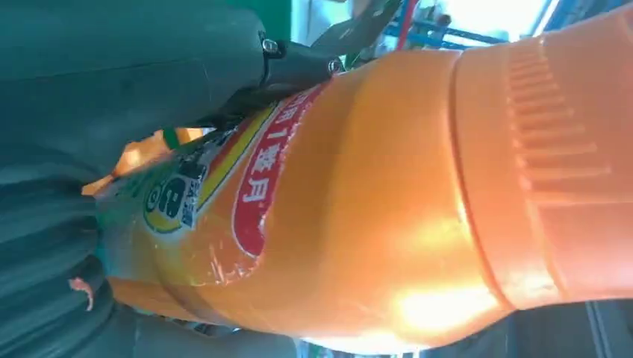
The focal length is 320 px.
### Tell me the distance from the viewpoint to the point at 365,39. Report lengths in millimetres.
769 mm

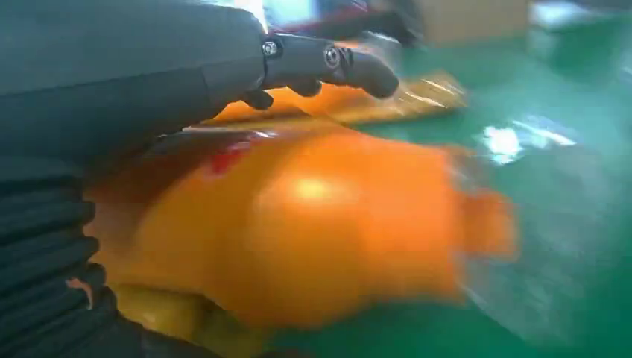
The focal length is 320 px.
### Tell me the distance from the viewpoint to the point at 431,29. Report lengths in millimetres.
656 mm

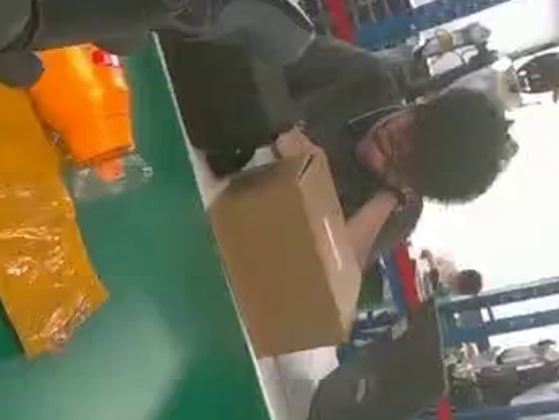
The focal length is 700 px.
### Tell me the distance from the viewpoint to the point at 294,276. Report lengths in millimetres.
866 mm

